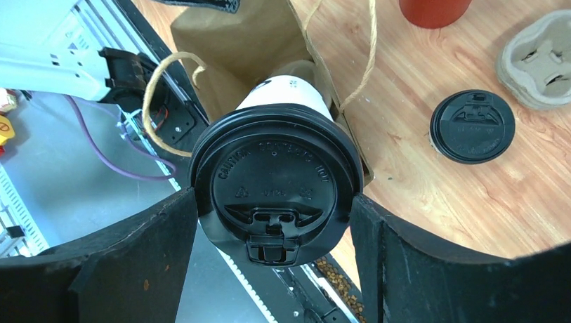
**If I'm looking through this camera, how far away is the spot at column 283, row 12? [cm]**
31.4cm

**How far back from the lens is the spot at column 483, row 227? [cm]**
44.8cm

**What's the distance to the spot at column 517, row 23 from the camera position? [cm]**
44.1cm

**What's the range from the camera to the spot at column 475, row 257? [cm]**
6.9cm

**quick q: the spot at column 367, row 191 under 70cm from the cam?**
Yes

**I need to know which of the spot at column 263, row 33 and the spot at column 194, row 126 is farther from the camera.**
The spot at column 194, row 126

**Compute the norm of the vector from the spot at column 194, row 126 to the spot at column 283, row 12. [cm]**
32.7cm

